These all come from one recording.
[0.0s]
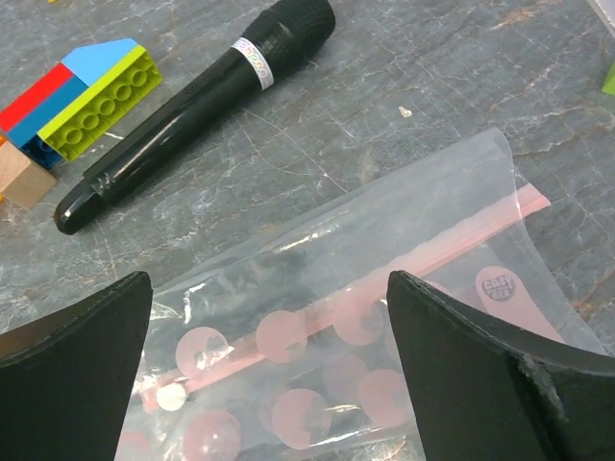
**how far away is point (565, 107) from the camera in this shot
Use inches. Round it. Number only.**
11

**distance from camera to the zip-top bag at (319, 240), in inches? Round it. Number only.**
10

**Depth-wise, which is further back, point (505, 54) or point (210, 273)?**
point (505, 54)

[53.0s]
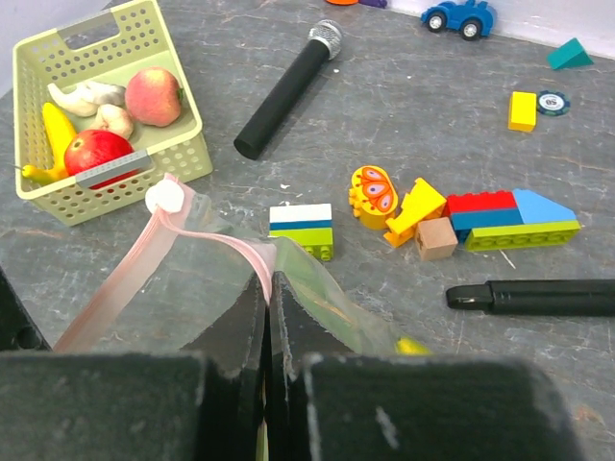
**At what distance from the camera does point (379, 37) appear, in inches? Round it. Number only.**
24

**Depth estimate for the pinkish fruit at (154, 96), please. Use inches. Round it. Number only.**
20

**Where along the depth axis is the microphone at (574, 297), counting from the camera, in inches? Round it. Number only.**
15

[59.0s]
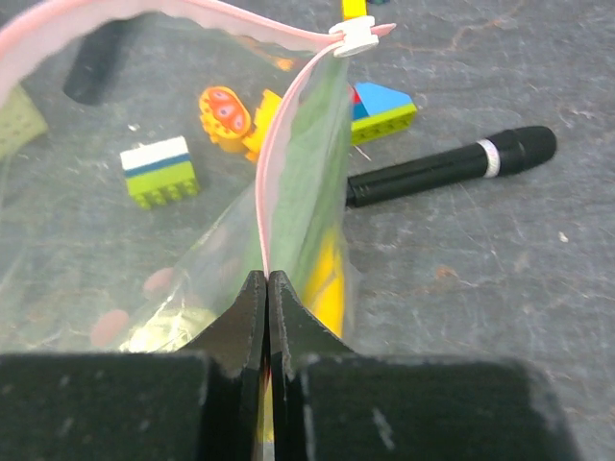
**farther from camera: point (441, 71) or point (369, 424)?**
point (441, 71)

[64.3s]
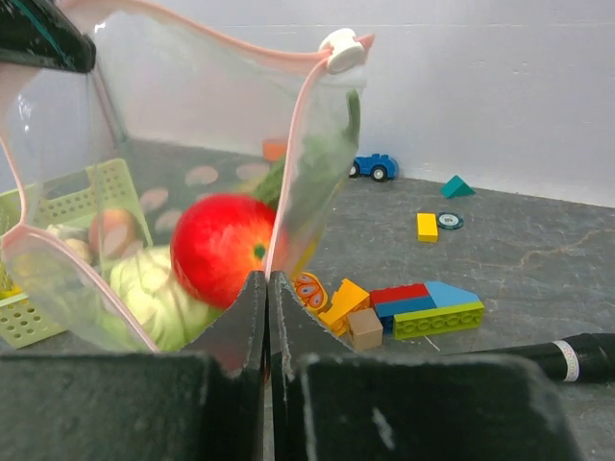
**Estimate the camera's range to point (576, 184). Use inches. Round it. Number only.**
26

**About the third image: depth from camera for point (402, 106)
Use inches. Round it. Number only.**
17

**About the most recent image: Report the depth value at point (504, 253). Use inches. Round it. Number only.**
22

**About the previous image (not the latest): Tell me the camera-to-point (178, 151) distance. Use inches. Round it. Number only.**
16

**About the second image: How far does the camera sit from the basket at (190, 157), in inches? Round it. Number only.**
18

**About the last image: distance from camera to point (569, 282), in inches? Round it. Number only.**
20

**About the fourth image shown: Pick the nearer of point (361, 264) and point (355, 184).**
point (361, 264)

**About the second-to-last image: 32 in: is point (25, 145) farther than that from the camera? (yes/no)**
no

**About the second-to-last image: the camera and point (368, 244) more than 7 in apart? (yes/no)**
yes

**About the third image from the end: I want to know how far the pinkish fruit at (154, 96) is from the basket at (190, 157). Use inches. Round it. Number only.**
4

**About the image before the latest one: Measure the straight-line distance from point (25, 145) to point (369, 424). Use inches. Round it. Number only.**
20

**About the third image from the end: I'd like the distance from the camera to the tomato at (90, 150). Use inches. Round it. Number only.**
17

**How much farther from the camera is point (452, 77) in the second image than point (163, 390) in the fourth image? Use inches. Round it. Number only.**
21

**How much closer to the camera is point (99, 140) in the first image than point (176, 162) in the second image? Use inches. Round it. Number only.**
6

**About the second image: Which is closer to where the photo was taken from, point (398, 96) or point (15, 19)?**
point (398, 96)

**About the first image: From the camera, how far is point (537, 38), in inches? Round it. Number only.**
12

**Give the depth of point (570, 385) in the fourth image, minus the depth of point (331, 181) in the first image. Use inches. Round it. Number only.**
5

